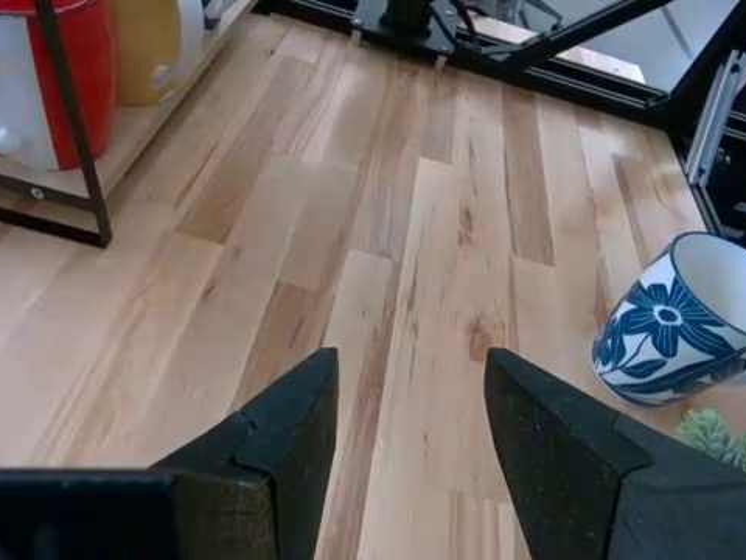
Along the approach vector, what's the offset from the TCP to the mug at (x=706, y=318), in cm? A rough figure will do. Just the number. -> 16
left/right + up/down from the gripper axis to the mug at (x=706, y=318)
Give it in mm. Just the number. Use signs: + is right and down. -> [+177, +59]
